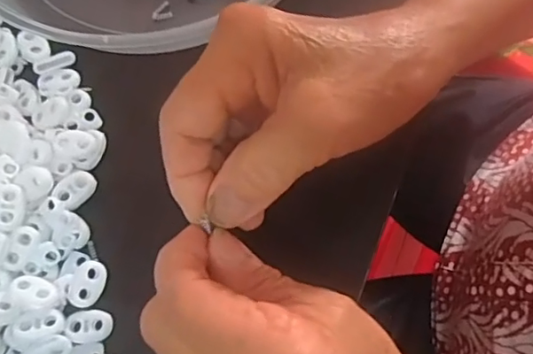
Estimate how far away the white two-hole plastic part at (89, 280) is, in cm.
26.8
